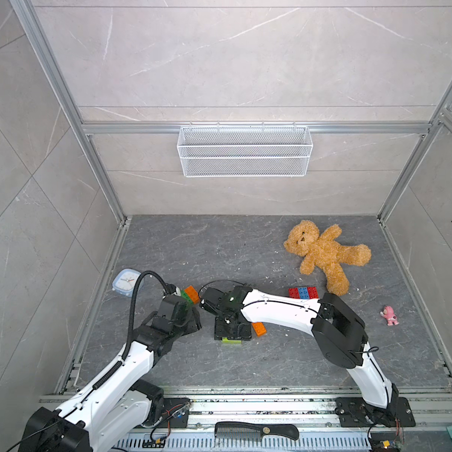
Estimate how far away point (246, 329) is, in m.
0.800
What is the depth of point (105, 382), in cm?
47.9
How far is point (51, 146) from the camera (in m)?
0.819
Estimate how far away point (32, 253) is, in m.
0.751
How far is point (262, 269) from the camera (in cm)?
105.9
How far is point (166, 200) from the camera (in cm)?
120.3
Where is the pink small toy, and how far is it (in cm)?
(387, 312), 91.6 cm
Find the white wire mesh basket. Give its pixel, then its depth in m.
(282, 154), 0.900 m
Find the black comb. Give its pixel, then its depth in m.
(224, 428), 0.727 m
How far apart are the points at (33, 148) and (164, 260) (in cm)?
54.1
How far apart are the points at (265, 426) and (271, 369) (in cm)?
14.5
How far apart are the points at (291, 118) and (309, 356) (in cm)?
77.7
